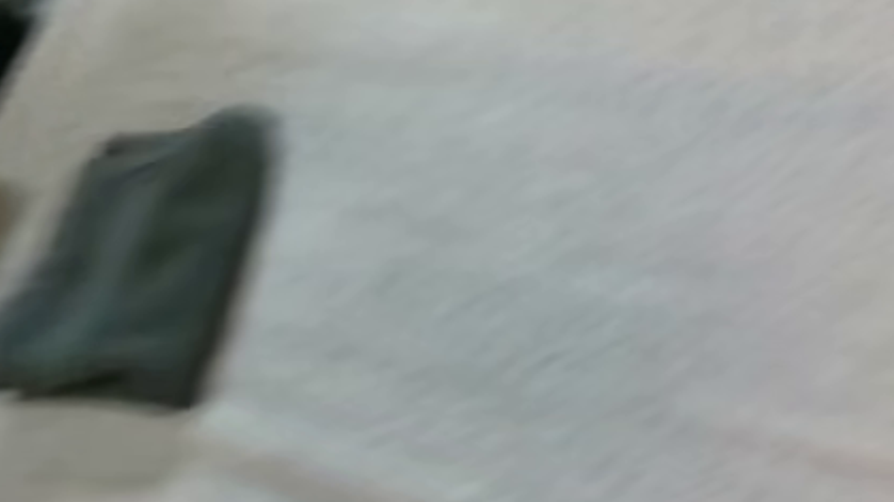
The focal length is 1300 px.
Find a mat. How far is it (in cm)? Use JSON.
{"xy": [129, 259], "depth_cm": 65.4}
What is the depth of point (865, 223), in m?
0.460
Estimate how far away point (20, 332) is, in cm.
68.9
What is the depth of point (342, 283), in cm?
59.6
